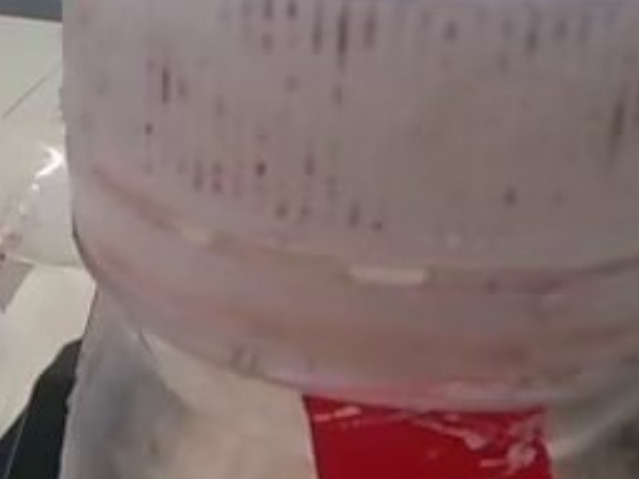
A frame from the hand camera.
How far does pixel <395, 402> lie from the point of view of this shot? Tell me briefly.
Approximately 2.4 in.
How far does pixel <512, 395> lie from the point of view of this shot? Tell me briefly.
Approximately 2.4 in.
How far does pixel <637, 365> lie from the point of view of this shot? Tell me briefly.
Approximately 2.5 in.
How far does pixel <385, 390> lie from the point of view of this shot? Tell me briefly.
Approximately 2.4 in.
